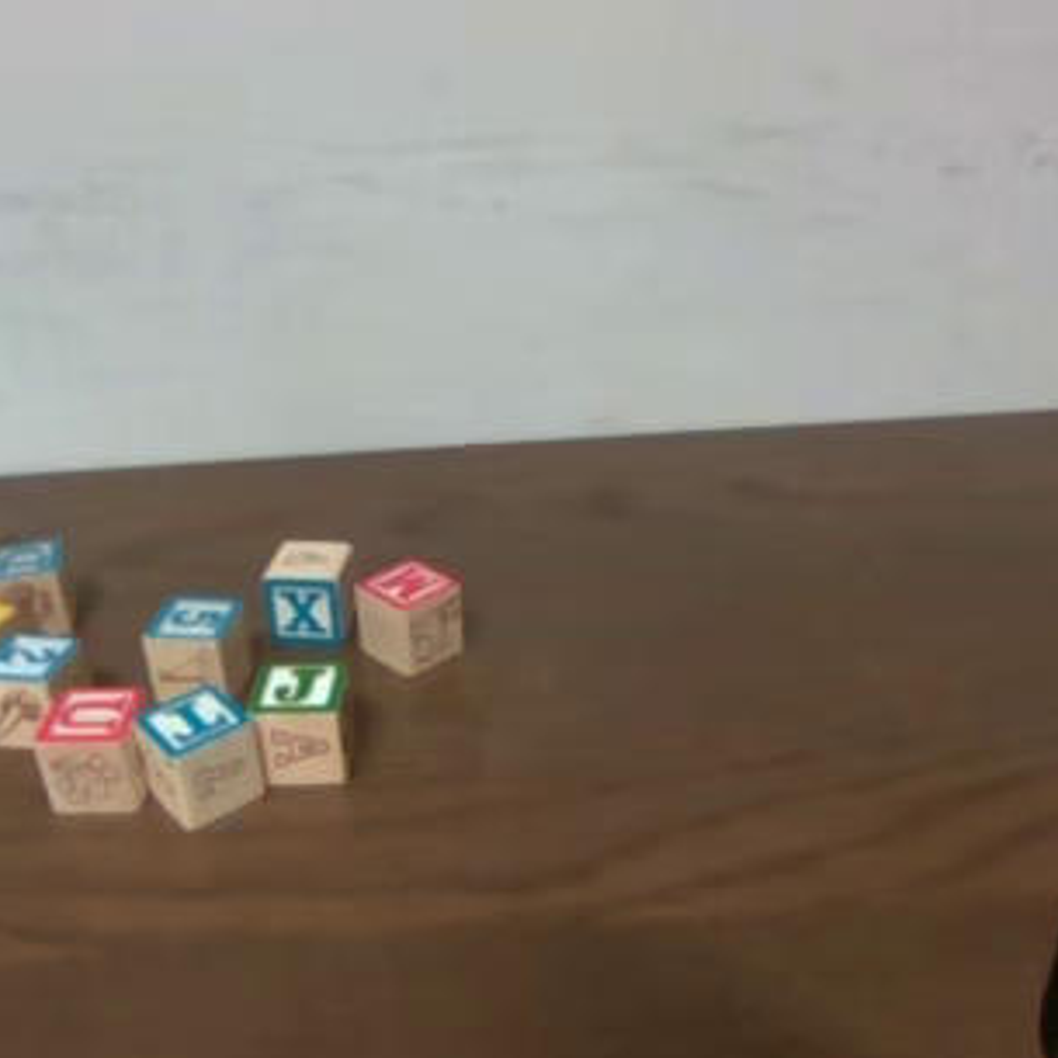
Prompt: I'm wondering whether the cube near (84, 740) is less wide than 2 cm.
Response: No.

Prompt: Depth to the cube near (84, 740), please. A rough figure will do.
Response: Approximately 0.36 m.

